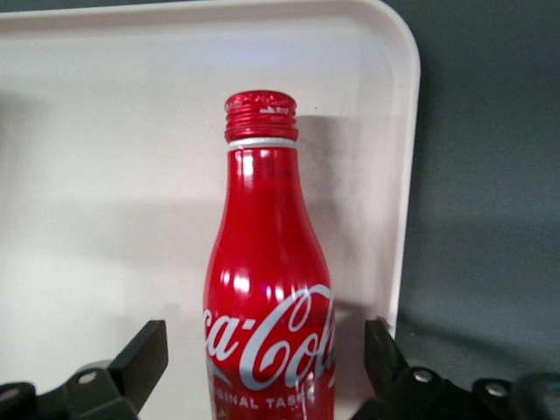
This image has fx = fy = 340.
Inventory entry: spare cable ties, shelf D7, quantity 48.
[request] Does the bottle at (269, 298) lie beyond 6 cm of the camera? Yes or no?
[reply] Yes
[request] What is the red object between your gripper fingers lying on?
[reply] A white tray
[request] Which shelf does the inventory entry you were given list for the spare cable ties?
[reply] The cable ties are listed on shelf D7.
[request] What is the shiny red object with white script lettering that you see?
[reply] A Coca-Cola bottle
[request] Estimate the distance between the camera and the spot at pixel (393, 294).
[reply] 14.8 cm
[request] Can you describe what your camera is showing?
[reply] A red Coca-Cola bottle lies on a white tray over a dark grey surface, with two black gripper fingers at the bottom of the view.
[request] I'd like to know the distance between the bottle at (269, 298) and the spot at pixel (10, 114).
[reply] 20.8 cm
